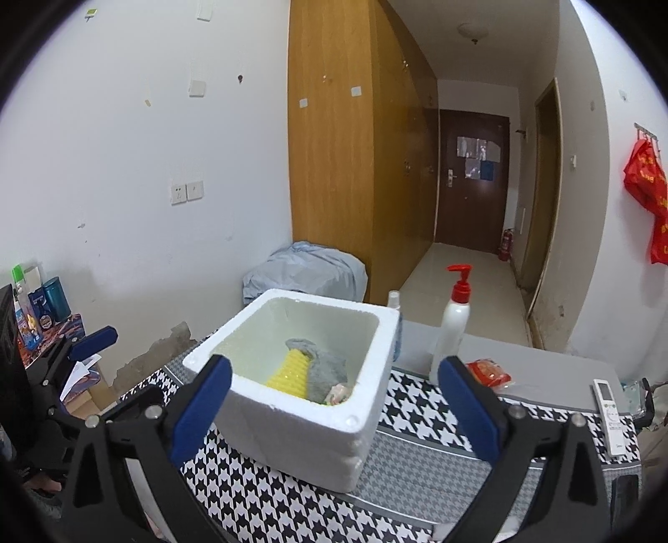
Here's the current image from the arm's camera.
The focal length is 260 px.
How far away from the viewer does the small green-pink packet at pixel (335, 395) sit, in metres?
Approximately 0.261 metres
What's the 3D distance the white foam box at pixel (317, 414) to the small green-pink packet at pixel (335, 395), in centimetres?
Approximately 9.8 centimetres
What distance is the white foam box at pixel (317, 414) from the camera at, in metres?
Approximately 0.168 metres
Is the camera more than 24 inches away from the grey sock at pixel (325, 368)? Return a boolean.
False
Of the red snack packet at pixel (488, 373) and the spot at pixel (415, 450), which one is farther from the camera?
The red snack packet at pixel (488, 373)
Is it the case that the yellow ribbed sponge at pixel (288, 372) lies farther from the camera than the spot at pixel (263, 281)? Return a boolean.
False
